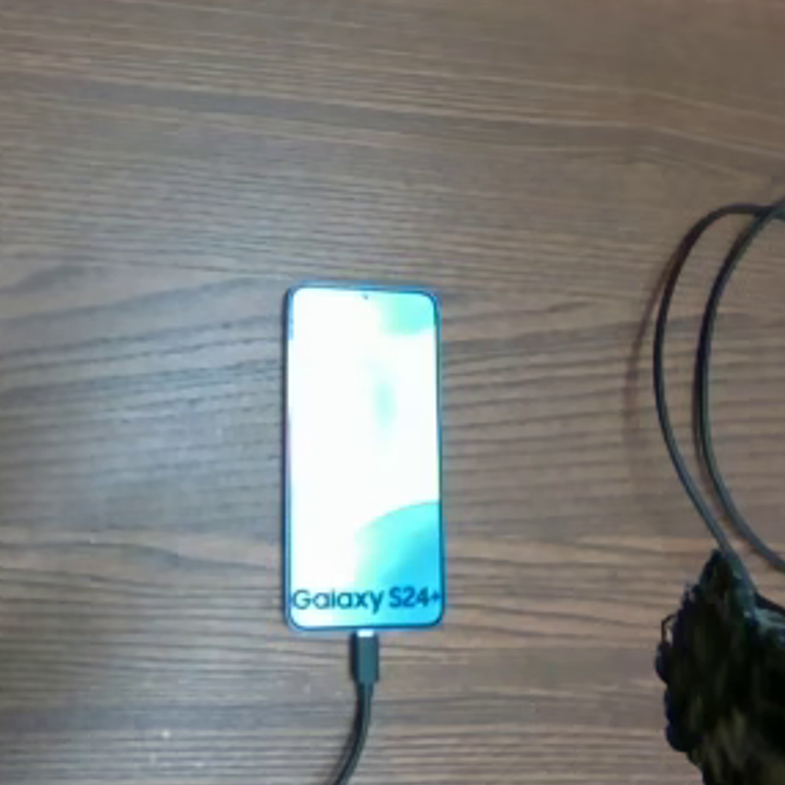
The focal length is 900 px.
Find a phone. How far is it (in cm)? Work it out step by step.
Location: (360, 330)
Edges: (358, 290), (366, 628)
Span in the image = sqrt((366 - 358)^2 + (628 - 290)^2) = 338 px
Physical span: about 15.5 cm
Distance from the camera = focal length * physical span / span in the image = 900 * 15.5 / 338 = 41.3 cm
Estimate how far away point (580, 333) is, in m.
0.462
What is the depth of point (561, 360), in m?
0.456
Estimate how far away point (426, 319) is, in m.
0.433
